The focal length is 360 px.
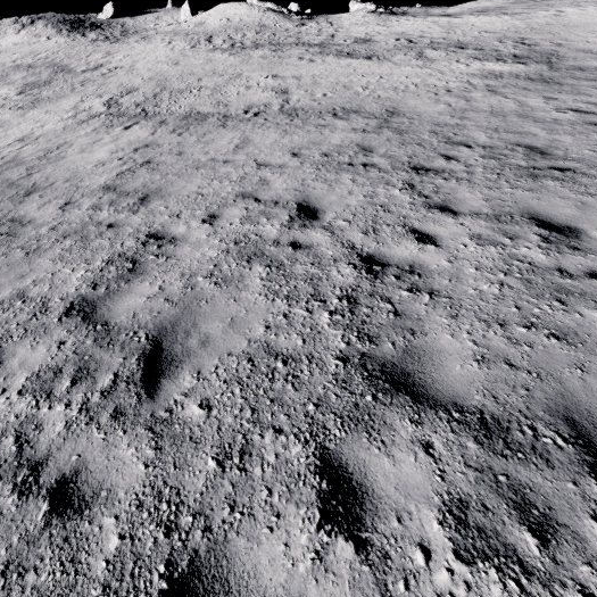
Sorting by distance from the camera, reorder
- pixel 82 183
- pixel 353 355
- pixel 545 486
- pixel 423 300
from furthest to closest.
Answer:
pixel 82 183 → pixel 423 300 → pixel 353 355 → pixel 545 486

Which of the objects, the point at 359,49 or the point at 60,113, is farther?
the point at 359,49

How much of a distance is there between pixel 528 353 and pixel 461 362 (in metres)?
0.66

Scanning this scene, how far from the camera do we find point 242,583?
2.29 meters

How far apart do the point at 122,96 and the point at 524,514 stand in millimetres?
26840

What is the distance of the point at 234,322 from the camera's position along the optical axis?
4.38m

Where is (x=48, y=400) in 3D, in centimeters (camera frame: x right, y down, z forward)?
(-238, 97, 373)

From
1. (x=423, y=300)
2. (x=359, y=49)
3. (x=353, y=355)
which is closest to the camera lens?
(x=353, y=355)

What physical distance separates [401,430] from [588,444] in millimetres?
1341

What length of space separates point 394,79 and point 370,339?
58.8ft

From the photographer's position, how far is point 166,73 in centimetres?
2565

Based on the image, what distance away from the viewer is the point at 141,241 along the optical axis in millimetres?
6691

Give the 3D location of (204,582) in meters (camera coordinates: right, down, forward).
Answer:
(-0.55, 1.68, 2.32)

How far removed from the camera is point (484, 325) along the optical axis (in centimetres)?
379

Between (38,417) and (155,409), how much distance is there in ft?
3.60

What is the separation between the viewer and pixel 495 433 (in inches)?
110

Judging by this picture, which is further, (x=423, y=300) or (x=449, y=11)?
(x=449, y=11)

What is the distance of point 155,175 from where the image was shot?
395 inches

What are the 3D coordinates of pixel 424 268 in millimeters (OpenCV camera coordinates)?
(1739, -414, 4858)

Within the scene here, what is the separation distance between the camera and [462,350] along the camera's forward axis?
3.54 meters

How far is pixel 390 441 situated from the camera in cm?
288

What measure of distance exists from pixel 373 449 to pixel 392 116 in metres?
12.5

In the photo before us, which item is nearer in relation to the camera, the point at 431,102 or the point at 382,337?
the point at 382,337
